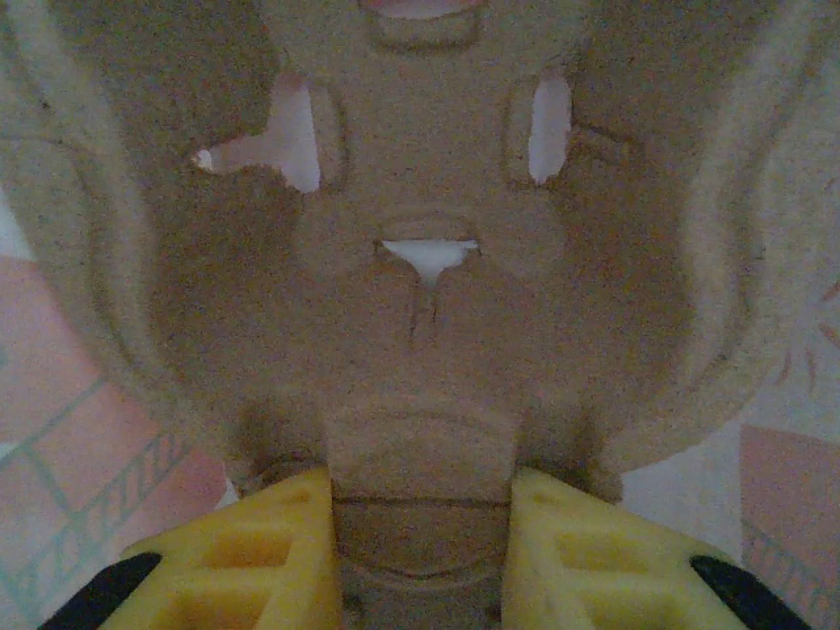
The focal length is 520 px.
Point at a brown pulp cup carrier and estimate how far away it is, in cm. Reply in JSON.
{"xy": [420, 263], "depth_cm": 10.4}
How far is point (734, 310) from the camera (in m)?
0.067
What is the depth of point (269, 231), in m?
0.092
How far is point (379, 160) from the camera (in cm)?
9.7
